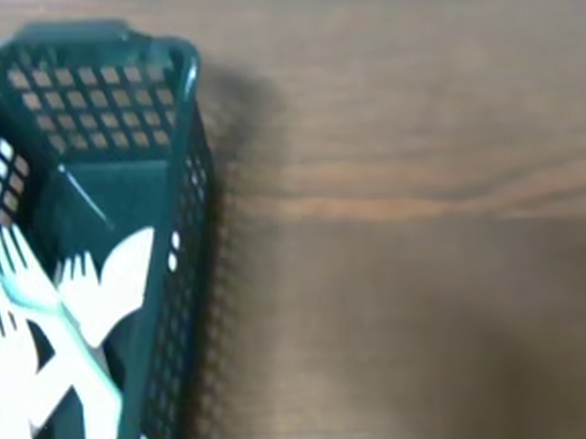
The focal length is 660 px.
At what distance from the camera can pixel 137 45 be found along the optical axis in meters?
0.36

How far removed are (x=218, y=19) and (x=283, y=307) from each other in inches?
9.38

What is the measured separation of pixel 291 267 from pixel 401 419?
10.6cm

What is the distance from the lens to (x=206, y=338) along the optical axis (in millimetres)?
357

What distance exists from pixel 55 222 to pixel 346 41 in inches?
8.58

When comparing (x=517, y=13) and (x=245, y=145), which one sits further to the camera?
(x=517, y=13)

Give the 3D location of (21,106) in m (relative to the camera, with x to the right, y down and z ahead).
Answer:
(-0.142, -0.060, 0.397)

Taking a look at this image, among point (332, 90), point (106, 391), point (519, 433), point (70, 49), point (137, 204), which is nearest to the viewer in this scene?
point (519, 433)

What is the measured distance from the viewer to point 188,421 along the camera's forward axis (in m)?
0.33

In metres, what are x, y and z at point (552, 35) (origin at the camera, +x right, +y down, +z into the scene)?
(0.178, -0.128, 0.440)

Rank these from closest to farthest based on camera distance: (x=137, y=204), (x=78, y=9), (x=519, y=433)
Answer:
(x=519, y=433), (x=137, y=204), (x=78, y=9)

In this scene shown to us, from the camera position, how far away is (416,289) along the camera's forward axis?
350mm

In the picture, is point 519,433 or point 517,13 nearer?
point 519,433

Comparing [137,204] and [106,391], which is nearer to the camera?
[106,391]

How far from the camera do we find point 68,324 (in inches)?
13.79

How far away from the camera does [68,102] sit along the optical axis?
393mm

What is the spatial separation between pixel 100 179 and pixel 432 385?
0.764 feet

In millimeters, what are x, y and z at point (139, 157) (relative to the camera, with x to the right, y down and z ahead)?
(-88, -36, 423)

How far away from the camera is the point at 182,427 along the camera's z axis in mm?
329

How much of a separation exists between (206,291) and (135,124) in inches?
4.13

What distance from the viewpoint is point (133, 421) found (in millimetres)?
252

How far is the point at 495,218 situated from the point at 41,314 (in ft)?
0.79

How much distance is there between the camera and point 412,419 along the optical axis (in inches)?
12.25
